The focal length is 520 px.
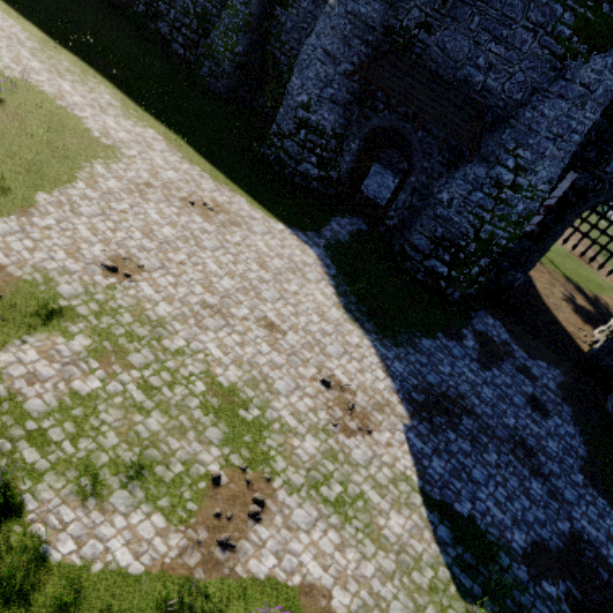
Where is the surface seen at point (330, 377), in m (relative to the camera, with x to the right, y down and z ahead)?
(0.65, 2.11, 15.03)

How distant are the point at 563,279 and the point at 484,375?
15.6 metres

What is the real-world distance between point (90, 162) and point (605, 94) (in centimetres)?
1776

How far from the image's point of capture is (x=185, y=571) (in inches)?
353

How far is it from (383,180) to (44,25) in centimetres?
1863

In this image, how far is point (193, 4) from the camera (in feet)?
101

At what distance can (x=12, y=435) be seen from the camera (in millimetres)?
9633

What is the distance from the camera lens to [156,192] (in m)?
18.8

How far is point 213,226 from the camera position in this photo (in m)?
18.7

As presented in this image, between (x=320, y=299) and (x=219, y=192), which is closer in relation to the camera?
(x=320, y=299)

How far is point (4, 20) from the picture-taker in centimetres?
2471

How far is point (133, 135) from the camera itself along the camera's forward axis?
21.4 m

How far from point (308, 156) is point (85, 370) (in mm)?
16326

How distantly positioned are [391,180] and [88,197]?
1898 cm

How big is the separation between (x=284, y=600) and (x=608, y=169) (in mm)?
21172

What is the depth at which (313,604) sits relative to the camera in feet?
31.4

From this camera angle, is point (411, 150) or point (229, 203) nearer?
point (229, 203)

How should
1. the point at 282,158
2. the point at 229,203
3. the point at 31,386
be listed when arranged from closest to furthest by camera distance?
1. the point at 31,386
2. the point at 229,203
3. the point at 282,158

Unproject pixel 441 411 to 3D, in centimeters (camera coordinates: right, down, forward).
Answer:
(424, 338, 1644)

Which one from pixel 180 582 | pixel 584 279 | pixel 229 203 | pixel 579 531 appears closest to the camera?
pixel 180 582

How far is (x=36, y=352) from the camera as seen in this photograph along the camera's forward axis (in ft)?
37.3

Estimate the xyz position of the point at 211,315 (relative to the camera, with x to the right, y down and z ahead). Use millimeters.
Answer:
(-2787, 323, 15020)

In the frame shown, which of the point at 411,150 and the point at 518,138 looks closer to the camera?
the point at 518,138
